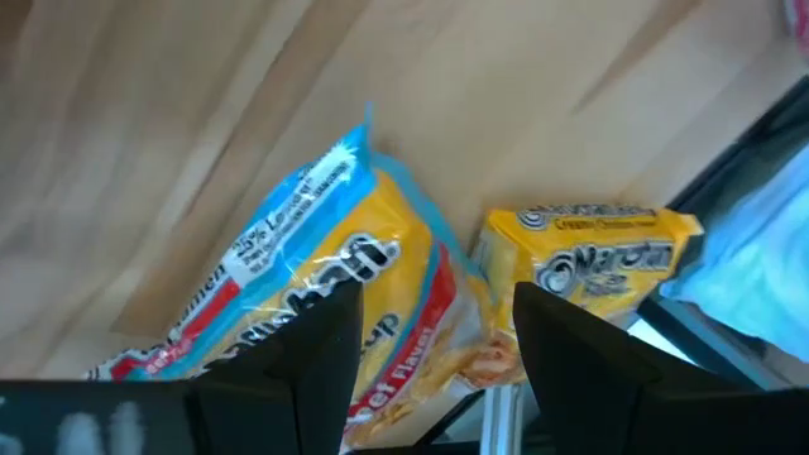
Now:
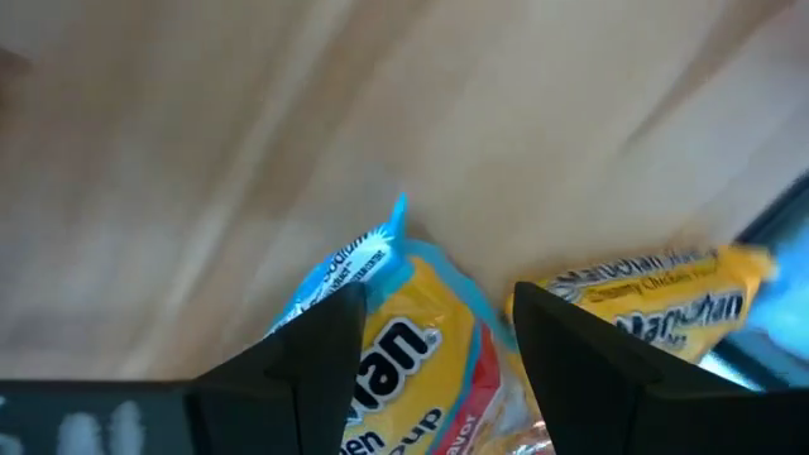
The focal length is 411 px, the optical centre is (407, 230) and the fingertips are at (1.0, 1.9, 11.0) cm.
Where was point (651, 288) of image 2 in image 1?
[603, 228]
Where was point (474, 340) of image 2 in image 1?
[432, 258]
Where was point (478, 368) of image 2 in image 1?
[435, 284]
